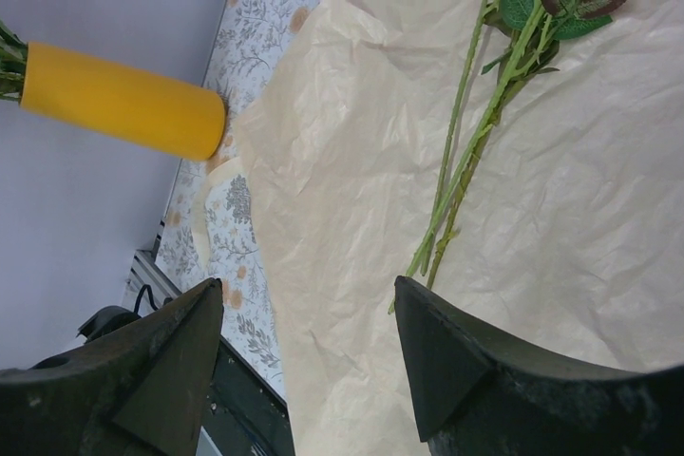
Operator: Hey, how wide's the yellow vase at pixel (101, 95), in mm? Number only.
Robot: 101
